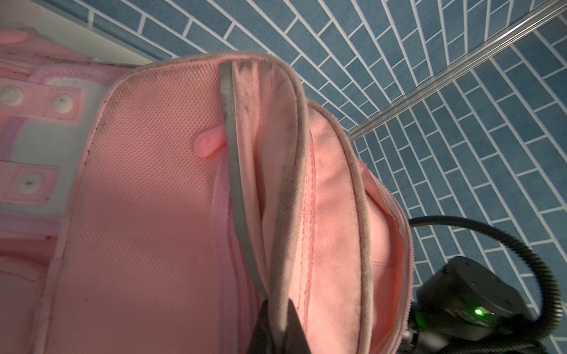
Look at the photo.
Which of the point at [486, 145] and the point at [123, 244] is at the greater distance from the camera?

The point at [486, 145]

What's the range from the camera to the point at [458, 268] (millimeters)?

187 mm

Is the point at [56, 341] at less than 50 mm from the camera?

No

